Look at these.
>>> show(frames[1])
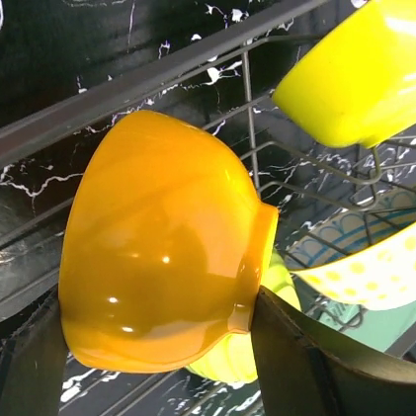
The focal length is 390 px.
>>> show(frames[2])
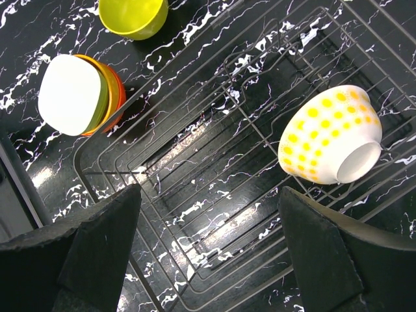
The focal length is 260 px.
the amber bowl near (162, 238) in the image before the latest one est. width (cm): 6.6
